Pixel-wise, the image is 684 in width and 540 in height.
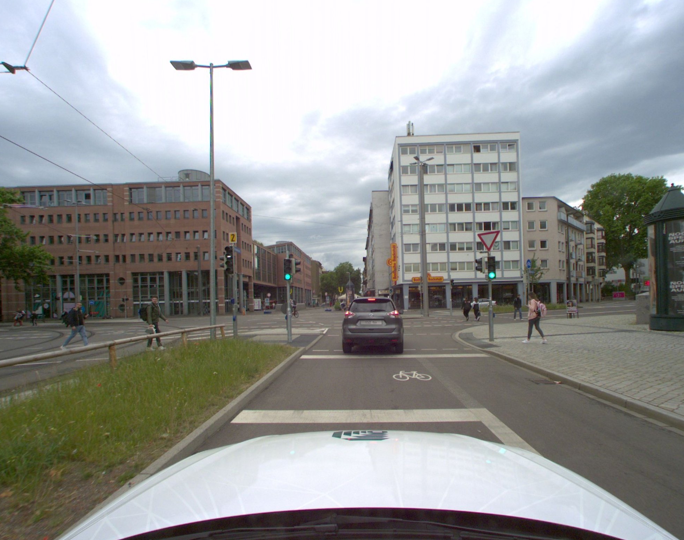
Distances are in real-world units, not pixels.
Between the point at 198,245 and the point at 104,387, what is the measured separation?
5183 cm

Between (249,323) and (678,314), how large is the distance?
2428 centimetres

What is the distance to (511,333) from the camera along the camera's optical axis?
45.6 ft

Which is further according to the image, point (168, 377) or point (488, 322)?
point (488, 322)

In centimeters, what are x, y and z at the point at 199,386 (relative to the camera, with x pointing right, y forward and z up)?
(-224, 528, -182)

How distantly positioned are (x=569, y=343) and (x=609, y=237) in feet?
271

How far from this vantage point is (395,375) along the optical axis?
670cm

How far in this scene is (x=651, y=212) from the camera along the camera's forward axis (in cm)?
1263

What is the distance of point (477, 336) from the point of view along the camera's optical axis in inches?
539

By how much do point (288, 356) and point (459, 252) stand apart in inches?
1732

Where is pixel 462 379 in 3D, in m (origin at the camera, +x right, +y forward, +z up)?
(2.30, 6.19, -2.06)

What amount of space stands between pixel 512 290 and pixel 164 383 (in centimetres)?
5640

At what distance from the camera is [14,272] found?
4316 cm

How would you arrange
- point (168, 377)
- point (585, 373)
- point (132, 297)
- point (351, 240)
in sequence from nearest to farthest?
point (168, 377) < point (585, 373) < point (351, 240) < point (132, 297)

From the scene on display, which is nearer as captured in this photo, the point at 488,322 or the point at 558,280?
the point at 488,322

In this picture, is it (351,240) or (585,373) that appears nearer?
(585,373)

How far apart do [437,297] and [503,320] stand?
28.5 meters

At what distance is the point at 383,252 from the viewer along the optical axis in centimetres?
6352

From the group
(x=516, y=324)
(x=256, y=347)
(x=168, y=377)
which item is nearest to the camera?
(x=168, y=377)

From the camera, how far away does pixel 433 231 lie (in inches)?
1933

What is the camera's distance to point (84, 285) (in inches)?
2089

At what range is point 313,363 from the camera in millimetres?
8272

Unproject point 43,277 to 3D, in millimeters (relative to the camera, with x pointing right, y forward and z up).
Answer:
(-37266, 44027, -1139)
